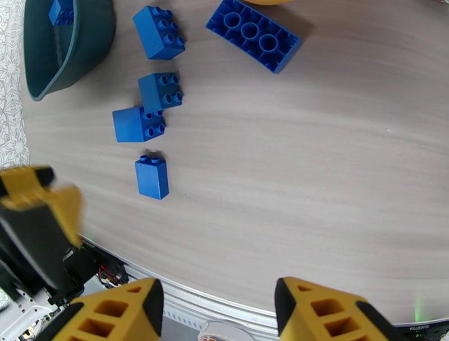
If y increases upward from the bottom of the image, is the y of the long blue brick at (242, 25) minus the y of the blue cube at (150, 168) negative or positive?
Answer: positive
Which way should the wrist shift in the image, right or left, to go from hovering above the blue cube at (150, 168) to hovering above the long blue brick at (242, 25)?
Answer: right
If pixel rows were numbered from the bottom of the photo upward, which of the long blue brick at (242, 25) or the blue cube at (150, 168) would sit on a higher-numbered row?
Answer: the long blue brick
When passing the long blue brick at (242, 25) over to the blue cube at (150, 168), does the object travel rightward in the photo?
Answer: no
